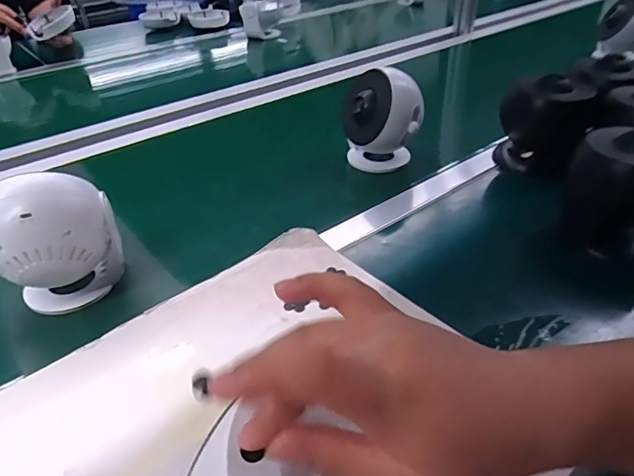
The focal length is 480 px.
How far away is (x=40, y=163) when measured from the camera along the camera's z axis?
0.747 m

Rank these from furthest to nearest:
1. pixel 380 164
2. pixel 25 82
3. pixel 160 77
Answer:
1. pixel 160 77
2. pixel 25 82
3. pixel 380 164

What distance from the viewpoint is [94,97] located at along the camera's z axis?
1.347 m

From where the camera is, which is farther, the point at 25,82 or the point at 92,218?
the point at 25,82

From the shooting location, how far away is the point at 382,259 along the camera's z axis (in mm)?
526

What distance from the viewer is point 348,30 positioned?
2.228 meters

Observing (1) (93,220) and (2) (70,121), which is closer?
(1) (93,220)

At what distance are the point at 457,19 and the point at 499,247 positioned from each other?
103.3 centimetres

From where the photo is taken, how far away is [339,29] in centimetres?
209.1

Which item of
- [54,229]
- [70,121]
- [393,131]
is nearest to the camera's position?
[54,229]

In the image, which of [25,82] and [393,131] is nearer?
[393,131]

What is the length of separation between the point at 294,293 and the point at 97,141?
73.3 centimetres

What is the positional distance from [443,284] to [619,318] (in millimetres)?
167

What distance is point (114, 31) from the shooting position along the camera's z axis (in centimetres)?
143.3

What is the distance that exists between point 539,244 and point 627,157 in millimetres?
121

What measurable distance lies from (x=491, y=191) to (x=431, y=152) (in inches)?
39.36

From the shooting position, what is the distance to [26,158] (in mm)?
737

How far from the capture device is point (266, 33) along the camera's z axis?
1.326 metres

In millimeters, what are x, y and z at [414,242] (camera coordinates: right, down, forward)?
(113, 5, 551)

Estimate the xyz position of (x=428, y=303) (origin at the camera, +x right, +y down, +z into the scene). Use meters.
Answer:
(0.110, 0.065, 0.470)

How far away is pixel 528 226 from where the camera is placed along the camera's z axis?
1.803 feet

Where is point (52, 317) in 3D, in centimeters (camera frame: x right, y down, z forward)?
(-26.9, 8.0, 48.2)

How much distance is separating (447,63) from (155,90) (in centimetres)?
87.6
